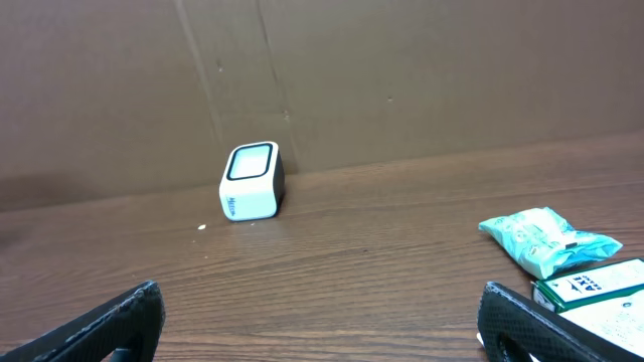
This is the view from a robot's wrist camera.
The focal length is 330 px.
In which direction and by how much should the end effector translate sideways to align with the teal packet (centimetres)? Roughly is fine.
20 centimeters to the right.

